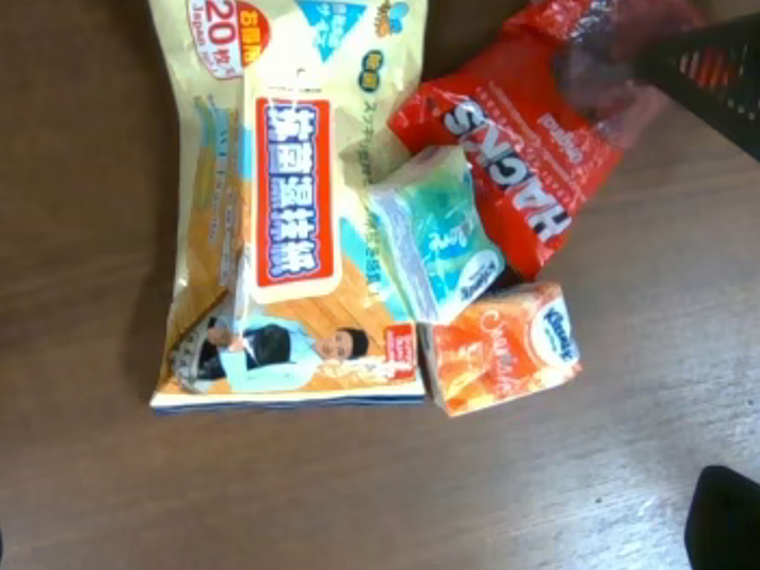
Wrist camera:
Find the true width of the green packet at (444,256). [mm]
It measures about 45 millimetres.

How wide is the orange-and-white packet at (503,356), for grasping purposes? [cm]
That'd be about 5.3 centimetres.

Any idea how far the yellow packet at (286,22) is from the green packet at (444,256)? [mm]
124 millimetres or so.

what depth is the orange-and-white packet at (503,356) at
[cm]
That's 35.3 centimetres.

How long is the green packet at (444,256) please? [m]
Roughly 0.072 metres.

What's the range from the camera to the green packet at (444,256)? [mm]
I'd say 322 millimetres.

